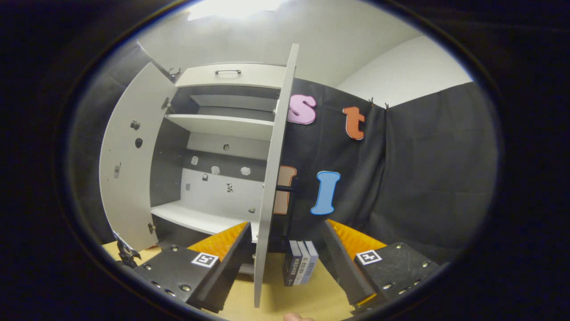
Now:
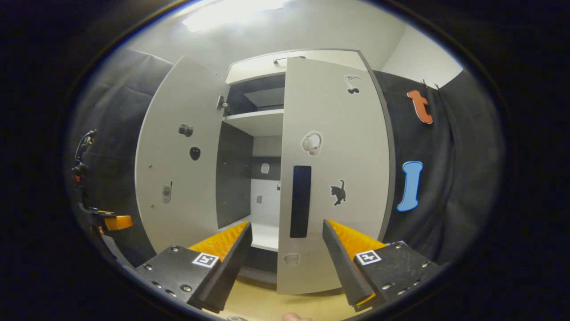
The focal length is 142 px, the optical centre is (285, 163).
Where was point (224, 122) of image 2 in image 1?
[165, 118]
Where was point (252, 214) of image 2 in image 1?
[182, 199]
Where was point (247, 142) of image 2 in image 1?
[184, 136]
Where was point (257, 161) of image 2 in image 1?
[189, 153]
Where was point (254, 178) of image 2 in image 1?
[185, 168]
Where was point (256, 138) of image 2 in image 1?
[193, 134]
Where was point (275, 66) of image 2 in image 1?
[216, 76]
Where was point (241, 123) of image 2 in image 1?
[182, 121]
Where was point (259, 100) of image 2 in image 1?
[203, 101]
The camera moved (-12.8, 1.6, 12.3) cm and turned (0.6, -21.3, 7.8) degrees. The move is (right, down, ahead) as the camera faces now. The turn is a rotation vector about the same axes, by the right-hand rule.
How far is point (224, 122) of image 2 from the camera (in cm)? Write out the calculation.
Same point in image 1: (165, 118)
Lens distortion: too large to triangulate
Depth by eye: about 46.3 cm
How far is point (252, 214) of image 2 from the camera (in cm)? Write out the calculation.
Same point in image 1: (182, 199)
Lens distortion: too large to triangulate
Depth by eye: about 68.0 cm
